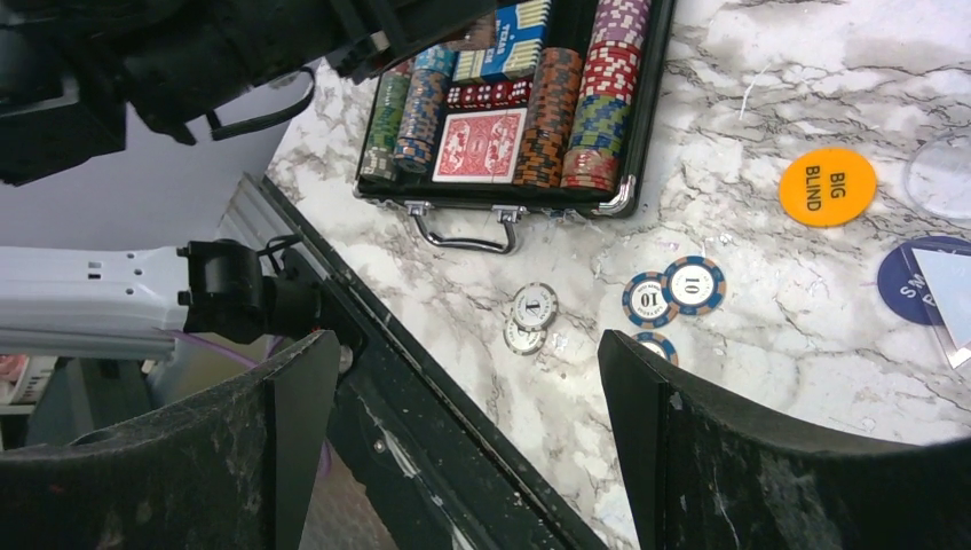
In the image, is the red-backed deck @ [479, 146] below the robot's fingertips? No.
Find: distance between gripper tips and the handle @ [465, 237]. The separation between the fingertips and the handle @ [465, 237] measures 312 millimeters.
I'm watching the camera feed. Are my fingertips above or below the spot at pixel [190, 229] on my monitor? In the picture, the fingertips are below the spot at pixel [190, 229].
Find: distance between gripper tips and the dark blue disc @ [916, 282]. The separation between the fingertips and the dark blue disc @ [916, 282] measures 259 millimeters.
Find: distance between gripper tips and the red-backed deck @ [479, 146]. The separation between the fingertips and the red-backed deck @ [479, 146] measures 315 millimeters.
